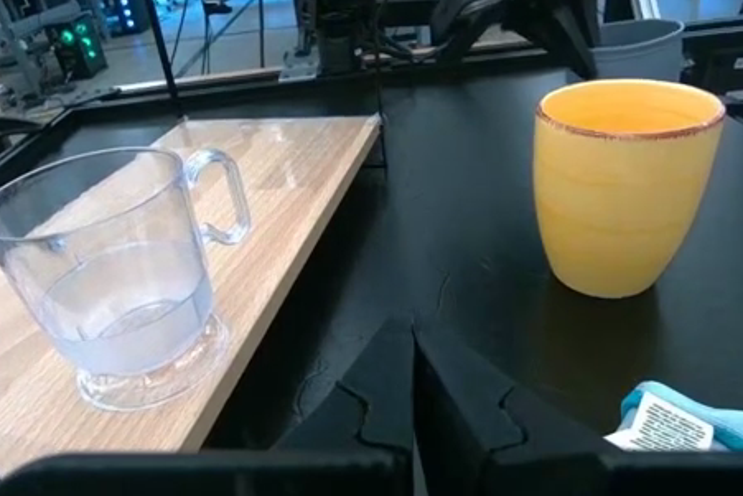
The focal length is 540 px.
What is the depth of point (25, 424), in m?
0.216
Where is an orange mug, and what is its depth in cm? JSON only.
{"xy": [625, 183], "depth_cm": 25.3}
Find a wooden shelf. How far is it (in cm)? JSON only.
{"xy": [294, 198], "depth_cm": 37.2}
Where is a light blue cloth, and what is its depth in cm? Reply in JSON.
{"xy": [728, 425], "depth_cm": 18.9}
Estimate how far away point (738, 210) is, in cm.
37.0
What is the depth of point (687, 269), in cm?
32.6
